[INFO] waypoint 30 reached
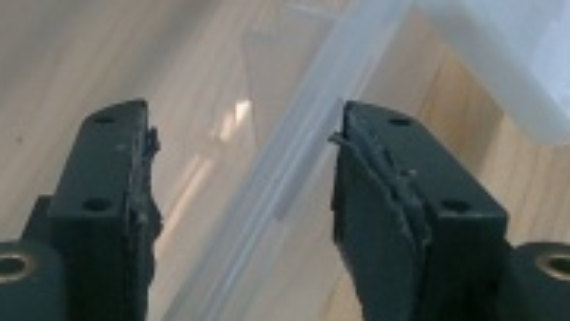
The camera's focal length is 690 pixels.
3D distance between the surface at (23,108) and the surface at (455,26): 6.2 inches
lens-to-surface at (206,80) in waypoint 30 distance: 9.3 inches
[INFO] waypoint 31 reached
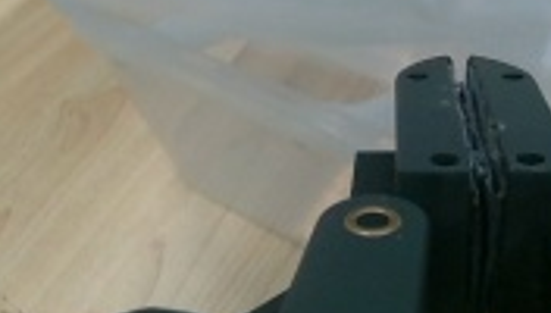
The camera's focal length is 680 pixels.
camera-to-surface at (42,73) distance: 12.4 inches
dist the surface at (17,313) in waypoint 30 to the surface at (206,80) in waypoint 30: 6.9 inches
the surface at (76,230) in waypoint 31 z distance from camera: 10.6 inches
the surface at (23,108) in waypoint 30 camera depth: 9.1 inches
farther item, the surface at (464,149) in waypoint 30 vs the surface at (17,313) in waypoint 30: the surface at (464,149) in waypoint 30
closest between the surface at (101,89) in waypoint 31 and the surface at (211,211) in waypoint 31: the surface at (211,211) in waypoint 31
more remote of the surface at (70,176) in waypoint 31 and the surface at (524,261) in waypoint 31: the surface at (70,176) in waypoint 31
